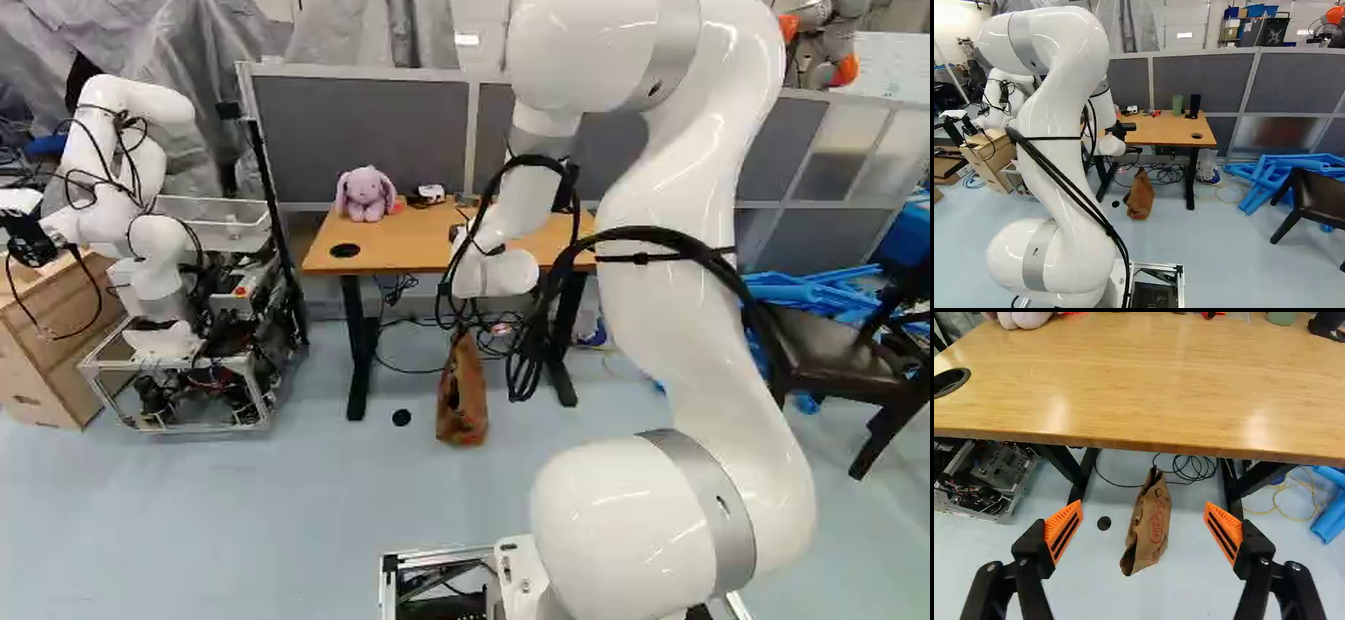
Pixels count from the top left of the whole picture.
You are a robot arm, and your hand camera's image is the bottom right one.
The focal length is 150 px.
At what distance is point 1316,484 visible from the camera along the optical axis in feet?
3.135

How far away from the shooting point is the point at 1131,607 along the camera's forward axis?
65.8cm

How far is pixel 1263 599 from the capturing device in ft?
0.269

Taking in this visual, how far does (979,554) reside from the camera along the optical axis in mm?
741

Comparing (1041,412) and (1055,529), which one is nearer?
(1055,529)

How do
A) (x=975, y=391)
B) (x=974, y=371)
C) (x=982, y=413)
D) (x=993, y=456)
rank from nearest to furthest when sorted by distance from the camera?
(x=982, y=413), (x=975, y=391), (x=974, y=371), (x=993, y=456)

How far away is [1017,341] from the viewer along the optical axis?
1.076ft

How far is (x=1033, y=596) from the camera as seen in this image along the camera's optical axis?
0.272ft

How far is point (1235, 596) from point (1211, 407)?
2.834 feet

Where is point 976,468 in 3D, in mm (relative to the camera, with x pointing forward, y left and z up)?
(640, 725, 14)

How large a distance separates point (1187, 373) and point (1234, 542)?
27.2 centimetres

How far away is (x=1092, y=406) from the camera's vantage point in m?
0.224

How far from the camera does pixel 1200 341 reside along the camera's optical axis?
329 millimetres

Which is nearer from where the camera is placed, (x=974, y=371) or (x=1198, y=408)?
(x=1198, y=408)

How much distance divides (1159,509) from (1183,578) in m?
0.361

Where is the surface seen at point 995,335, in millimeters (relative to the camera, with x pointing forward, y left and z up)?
(349, 362, 331)

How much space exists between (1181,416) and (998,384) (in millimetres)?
307
